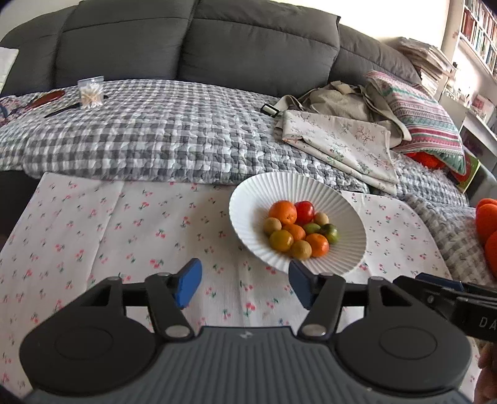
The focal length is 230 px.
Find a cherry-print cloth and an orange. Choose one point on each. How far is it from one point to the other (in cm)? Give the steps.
Cherry-print cloth: pixel (80, 232), depth ≈ 27.7 cm
Orange: pixel (283, 211), depth ≈ 33.3 cm
Gap in the image plane ≈ 30.1 cm
Depth gap = 33.3 - 27.7 = 5.6 cm
Distance = sqrt(gap in the image plane^2 + depth gap^2) = sqrt(30.1^2 + 5.6^2) = 30.6 cm
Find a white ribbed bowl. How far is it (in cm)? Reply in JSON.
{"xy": [252, 198], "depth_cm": 36.2}
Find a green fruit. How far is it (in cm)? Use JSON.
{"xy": [328, 230], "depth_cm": 31.5}
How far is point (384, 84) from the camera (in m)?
0.592
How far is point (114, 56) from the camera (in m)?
0.631
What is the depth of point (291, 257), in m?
0.299
